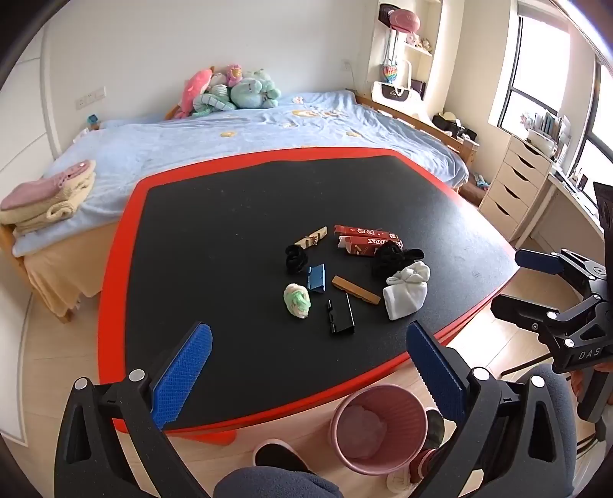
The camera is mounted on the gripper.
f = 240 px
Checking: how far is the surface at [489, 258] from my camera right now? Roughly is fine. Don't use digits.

thirty-four centimetres

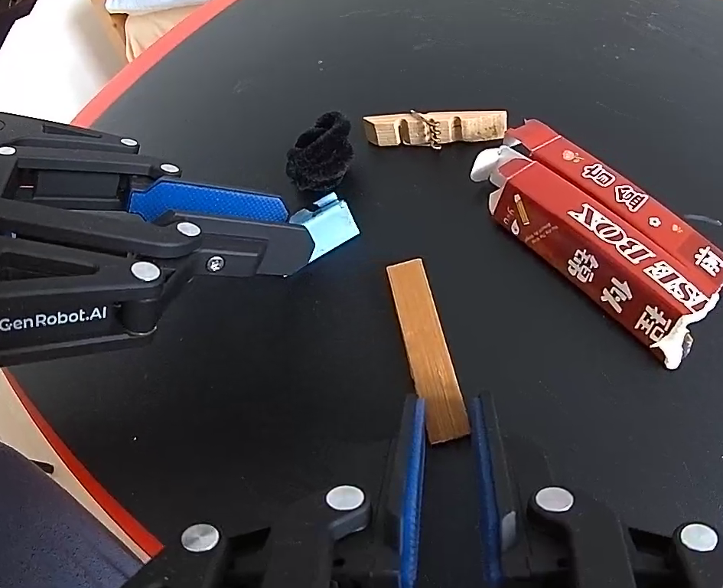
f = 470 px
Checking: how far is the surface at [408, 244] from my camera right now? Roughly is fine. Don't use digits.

sixteen centimetres

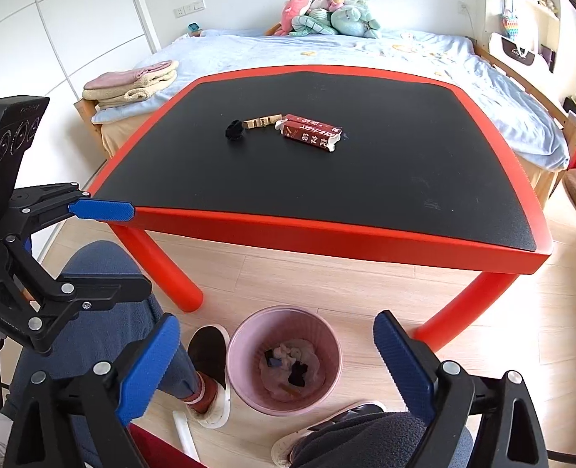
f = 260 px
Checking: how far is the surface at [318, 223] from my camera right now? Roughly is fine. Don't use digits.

twenty-five centimetres

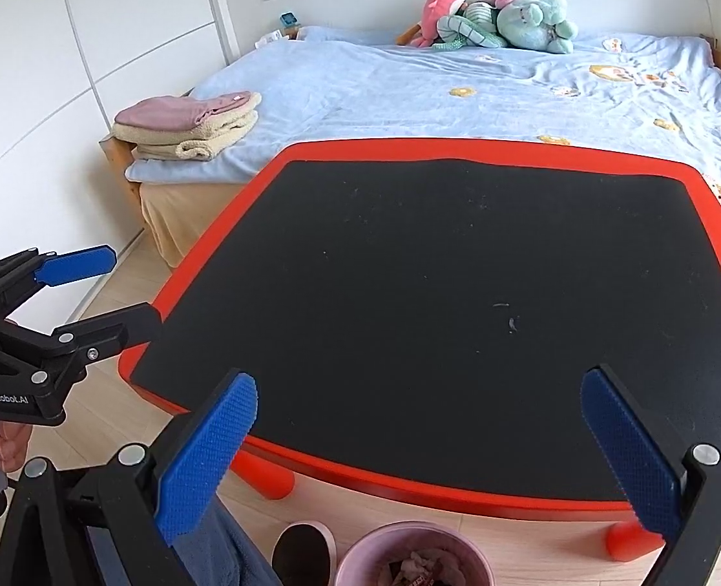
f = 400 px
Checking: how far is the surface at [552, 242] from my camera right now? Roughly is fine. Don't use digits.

forty centimetres

